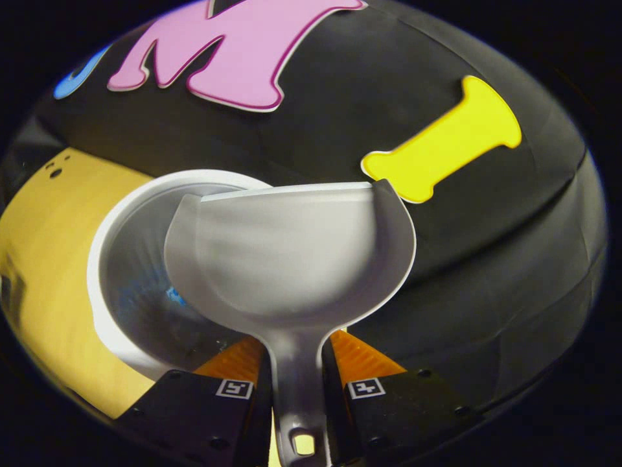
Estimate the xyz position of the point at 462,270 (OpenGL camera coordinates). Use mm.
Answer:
(427, -110, -458)

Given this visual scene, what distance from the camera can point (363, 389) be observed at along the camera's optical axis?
0.199 feet

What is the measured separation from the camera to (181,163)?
39.6 cm

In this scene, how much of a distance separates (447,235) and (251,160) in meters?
0.48

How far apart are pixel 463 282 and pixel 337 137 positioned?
1.695 ft

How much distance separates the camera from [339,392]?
2.58 inches

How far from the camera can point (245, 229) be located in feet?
0.62

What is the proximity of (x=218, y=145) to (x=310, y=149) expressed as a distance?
18.4 centimetres

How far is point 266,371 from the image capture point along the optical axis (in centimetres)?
8.3

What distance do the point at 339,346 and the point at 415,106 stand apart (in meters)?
0.35

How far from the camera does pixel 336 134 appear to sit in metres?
0.30

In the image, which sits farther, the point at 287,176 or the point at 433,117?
the point at 287,176

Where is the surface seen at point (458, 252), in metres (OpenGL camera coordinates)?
(0.406, -0.055, -0.463)

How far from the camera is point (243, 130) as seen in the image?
0.31m

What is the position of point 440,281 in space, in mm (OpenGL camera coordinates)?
(365, -146, -487)

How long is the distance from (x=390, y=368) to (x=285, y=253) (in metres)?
0.14

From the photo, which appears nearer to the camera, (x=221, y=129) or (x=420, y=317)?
(x=221, y=129)

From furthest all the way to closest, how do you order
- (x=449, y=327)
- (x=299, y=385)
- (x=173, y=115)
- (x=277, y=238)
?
(x=449, y=327)
(x=173, y=115)
(x=277, y=238)
(x=299, y=385)

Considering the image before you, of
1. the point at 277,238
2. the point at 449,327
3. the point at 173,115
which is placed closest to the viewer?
the point at 277,238

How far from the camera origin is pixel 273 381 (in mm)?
75

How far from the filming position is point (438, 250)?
48.3 centimetres

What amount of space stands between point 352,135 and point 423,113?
0.13 metres

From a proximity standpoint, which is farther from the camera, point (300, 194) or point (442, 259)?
point (442, 259)
